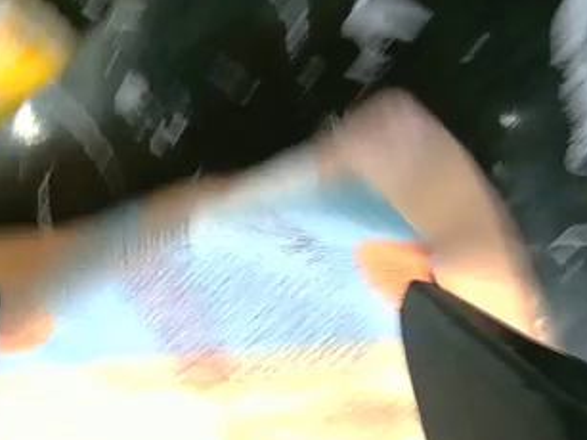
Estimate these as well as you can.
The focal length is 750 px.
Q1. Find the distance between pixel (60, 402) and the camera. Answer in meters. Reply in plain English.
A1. From the viewpoint of this photo, pixel (60, 402) is 0.239 m away.

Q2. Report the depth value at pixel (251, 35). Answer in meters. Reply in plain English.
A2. The range from the camera to pixel (251, 35) is 0.153 m.

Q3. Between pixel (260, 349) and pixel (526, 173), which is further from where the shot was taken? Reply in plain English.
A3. Measured from the camera, the farther of pixel (526, 173) and pixel (260, 349) is pixel (260, 349).

